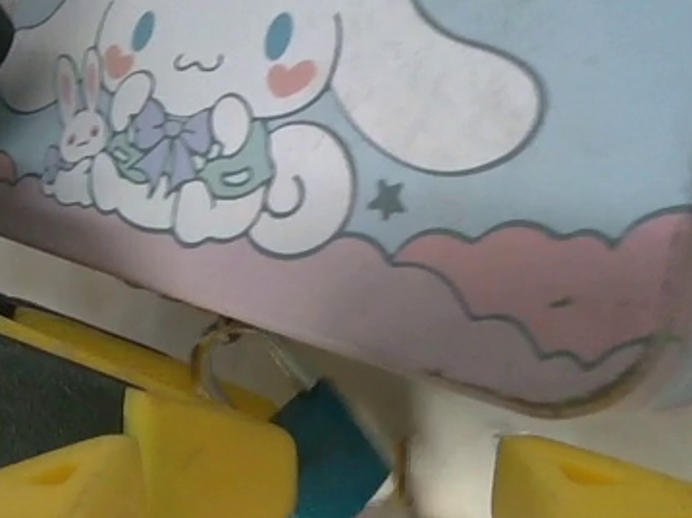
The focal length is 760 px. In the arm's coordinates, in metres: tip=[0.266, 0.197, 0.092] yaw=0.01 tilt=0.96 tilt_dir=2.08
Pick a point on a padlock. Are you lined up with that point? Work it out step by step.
Padlock: pixel (342, 466)
Going straight down, the gripper lands at: (361, 472)
Error right in the image ≈ -0.027 m
Error up in the image ≈ 0.001 m
Image right, in the arm's axes = (cos(yaw), sin(yaw)) = (cos(0.01), sin(0.01)) = (1.000, 0.010)
Image up, in the arm's axes = (-sin(yaw), cos(yaw)) = (-0.010, 1.000)
Move = error right · image right + error up · image up = -0.027 · (1.000, 0.010) + 0.001 · (-0.010, 1.000) = (-0.027, 0.001) m
Target = tip + move = (0.266, 0.197) + (-0.027, 0.001) = (0.239, 0.198) m
Distance to move = √((-0.027)² + 0.001²) = 0.027 m
Lined up (within 0.02 m)? 0.027 ≥ 0.02, so no
